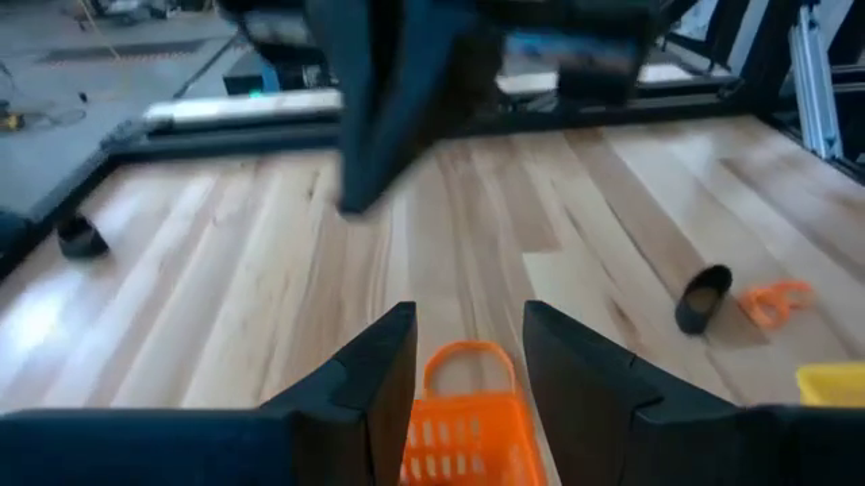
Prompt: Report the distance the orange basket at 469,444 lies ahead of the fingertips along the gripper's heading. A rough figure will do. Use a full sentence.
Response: The orange basket at 469,444 lies ahead of the gripper tips, along the gripper axis, by 6 cm.

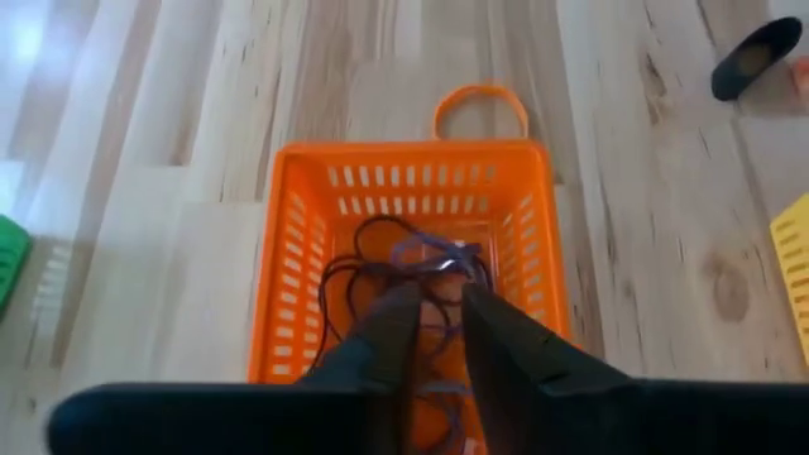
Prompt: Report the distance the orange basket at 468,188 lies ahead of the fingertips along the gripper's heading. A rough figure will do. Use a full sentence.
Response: The orange basket at 468,188 lies ahead of the gripper tips, along the gripper axis, by 9 cm.

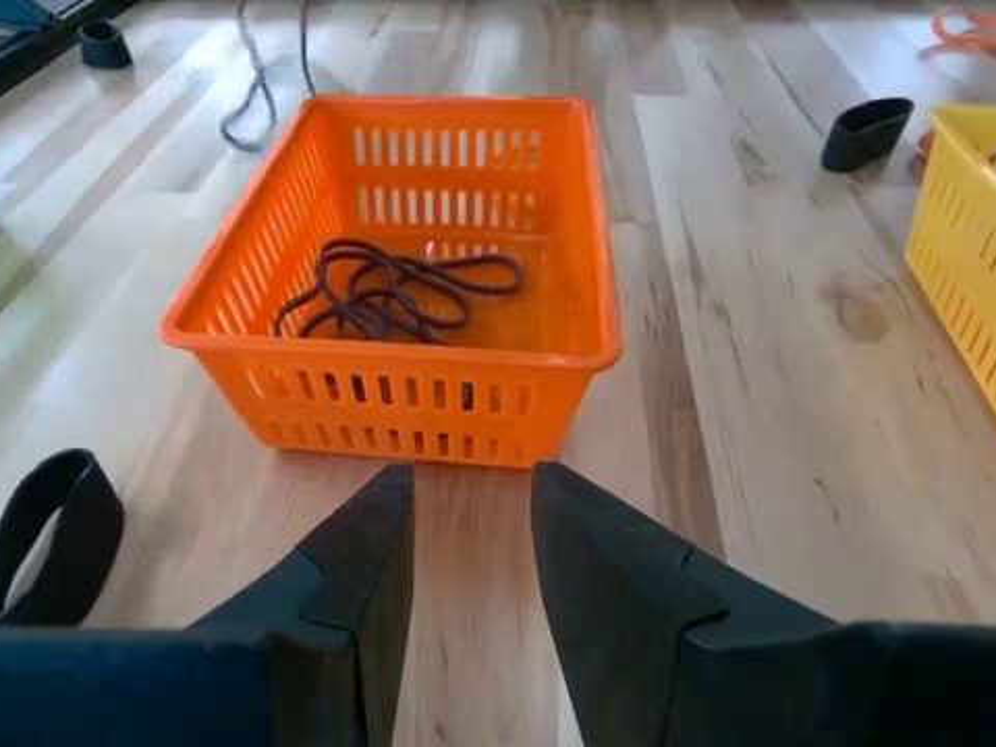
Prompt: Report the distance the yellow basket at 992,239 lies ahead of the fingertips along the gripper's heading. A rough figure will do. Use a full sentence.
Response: The yellow basket at 992,239 lies ahead of the gripper tips, along the gripper axis, by 12 cm.

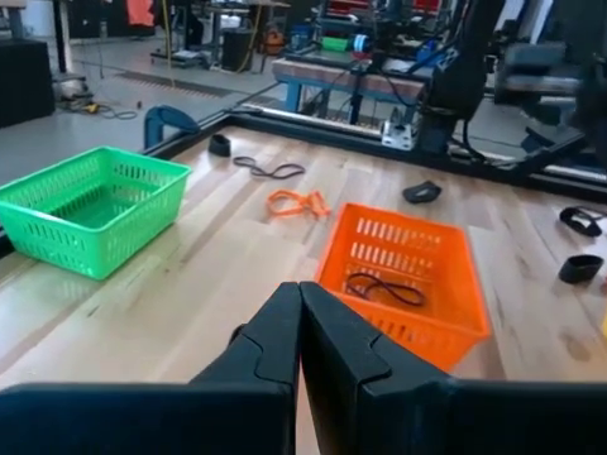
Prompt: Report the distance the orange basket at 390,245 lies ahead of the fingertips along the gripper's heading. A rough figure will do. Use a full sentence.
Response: The orange basket at 390,245 lies ahead of the gripper tips, along the gripper axis, by 26 cm.

